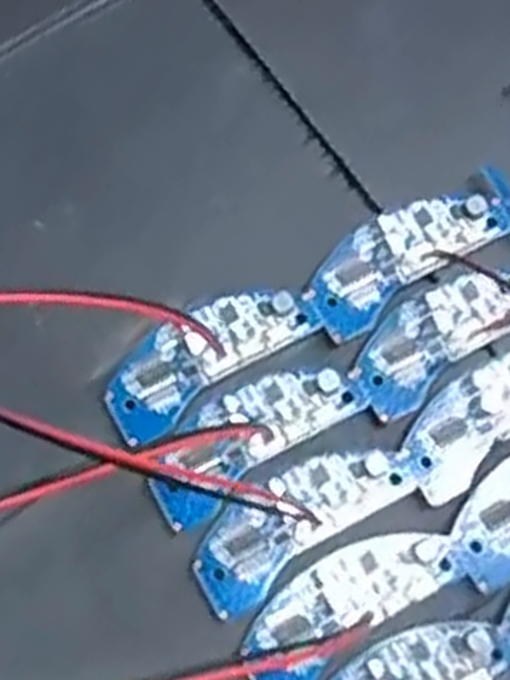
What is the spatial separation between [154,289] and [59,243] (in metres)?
0.032

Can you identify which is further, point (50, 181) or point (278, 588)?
point (50, 181)

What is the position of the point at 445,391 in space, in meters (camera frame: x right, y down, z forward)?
(0.053, 0.015, 0.308)

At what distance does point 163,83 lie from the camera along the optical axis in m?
0.338

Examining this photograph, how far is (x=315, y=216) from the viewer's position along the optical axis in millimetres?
324

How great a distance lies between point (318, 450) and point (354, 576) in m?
0.035

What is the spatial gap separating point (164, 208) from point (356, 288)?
0.063 metres

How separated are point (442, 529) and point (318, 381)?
0.173ft

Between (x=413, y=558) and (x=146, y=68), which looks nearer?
(x=413, y=558)

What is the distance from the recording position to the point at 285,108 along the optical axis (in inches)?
13.31

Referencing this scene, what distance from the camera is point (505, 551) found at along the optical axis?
0.296 metres

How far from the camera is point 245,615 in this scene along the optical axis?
0.286 metres

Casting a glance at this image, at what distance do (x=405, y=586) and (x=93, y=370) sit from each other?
0.349 ft

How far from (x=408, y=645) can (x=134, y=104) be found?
0.179 meters

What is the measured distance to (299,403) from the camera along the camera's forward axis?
11.94 inches

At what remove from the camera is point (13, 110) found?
13.11 inches

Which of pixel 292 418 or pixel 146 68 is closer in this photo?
pixel 292 418

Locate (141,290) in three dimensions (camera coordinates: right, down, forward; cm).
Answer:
(-3.3, -1.4, 31.6)

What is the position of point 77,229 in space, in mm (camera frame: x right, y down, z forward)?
(-53, -33, 321)

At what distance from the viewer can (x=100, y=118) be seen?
0.334 m

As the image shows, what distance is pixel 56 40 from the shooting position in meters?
0.342
